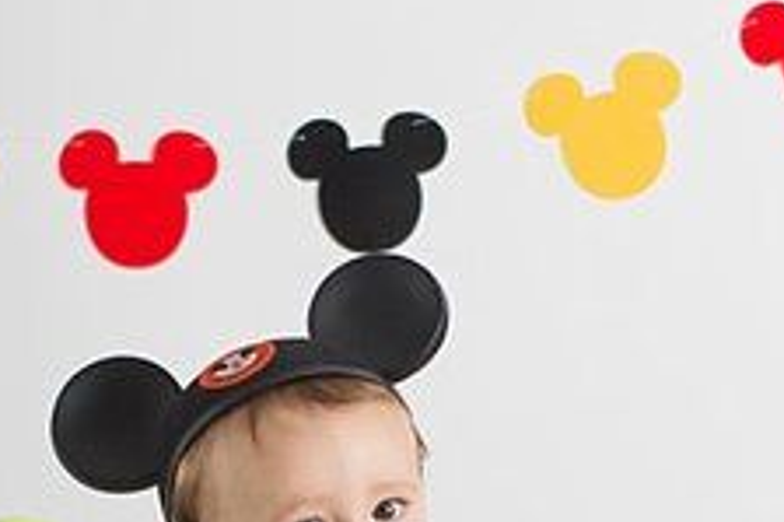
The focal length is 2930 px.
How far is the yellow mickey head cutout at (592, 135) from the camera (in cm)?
298.4
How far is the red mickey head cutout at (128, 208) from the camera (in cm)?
299.8
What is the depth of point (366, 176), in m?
2.992
